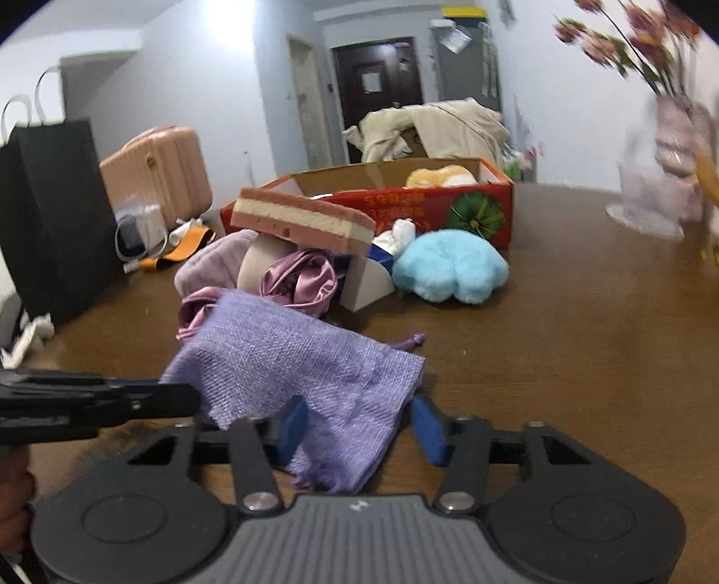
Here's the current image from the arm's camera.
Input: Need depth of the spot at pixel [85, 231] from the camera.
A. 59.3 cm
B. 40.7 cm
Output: B. 40.7 cm
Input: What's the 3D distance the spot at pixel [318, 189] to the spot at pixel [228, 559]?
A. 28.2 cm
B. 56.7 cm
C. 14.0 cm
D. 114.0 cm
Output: B. 56.7 cm
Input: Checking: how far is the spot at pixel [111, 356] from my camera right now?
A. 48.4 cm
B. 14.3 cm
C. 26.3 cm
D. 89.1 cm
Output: C. 26.3 cm
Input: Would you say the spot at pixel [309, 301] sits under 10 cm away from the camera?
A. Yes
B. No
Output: B. No
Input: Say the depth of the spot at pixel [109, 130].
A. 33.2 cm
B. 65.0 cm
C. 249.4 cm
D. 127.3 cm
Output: C. 249.4 cm
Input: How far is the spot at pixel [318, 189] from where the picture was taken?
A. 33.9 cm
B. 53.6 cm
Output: B. 53.6 cm
